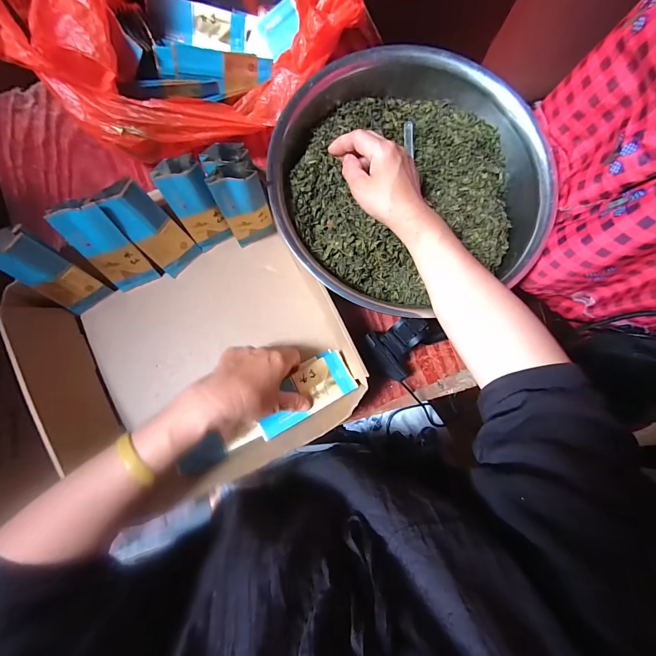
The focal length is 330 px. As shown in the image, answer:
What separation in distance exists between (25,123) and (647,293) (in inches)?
32.01

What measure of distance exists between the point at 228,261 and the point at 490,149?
0.380 metres

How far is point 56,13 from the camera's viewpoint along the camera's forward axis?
36.0 cm

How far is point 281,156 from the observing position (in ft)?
1.282

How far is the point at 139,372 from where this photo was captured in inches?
17.01

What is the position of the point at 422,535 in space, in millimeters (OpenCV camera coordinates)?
(69, 152, 242)

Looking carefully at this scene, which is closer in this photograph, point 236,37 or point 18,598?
point 18,598

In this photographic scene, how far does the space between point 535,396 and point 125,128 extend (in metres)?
0.529

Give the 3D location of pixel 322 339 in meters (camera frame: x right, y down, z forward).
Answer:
(-0.007, 0.016, 0.447)

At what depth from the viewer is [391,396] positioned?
17.78 inches

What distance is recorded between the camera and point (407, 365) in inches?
17.98

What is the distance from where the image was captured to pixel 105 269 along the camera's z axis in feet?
1.341

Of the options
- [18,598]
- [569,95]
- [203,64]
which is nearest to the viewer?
[18,598]

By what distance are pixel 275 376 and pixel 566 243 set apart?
340 millimetres

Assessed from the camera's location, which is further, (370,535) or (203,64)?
(203,64)

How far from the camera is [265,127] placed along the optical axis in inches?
16.82

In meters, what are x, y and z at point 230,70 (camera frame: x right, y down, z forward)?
(-0.129, -0.343, 0.443)

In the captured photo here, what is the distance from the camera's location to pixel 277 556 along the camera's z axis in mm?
248

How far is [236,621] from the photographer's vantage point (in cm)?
21.5

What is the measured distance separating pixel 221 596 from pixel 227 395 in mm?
150

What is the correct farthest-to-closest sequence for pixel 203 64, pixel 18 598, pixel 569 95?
pixel 203 64 > pixel 569 95 > pixel 18 598

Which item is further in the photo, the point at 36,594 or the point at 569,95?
the point at 569,95

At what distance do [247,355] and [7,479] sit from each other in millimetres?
471
